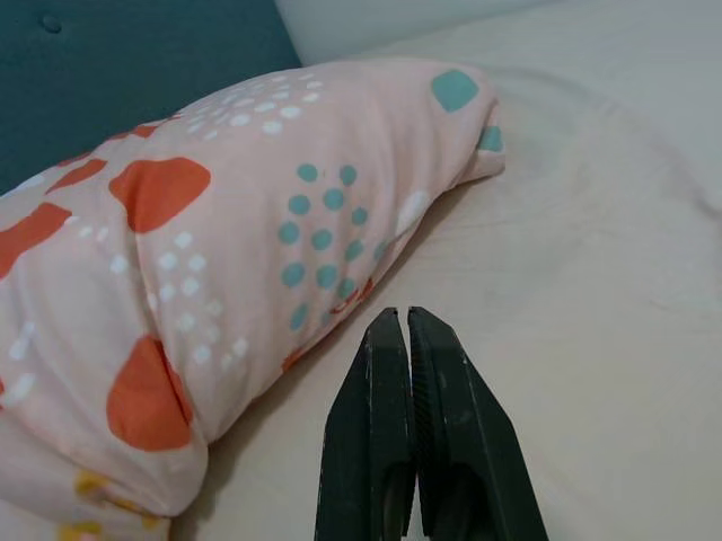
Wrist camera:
<question>Is the surface at 360,311 less than 7 in away from where the picture was taken?</question>
<answer>no</answer>
<question>Is the surface at 477,248 less than 6 in away from where the picture was taken?</question>
<answer>no</answer>
<question>Is the surface at 412,120 less than 9 in away from where the picture was taken?</question>
<answer>no</answer>
<question>Is the surface at 326,434 less than 6 in away from where the picture was taken?</question>
<answer>yes</answer>
<question>Is the surface at 102,414 less than 4 in away from where the picture was taken?</question>
<answer>no</answer>
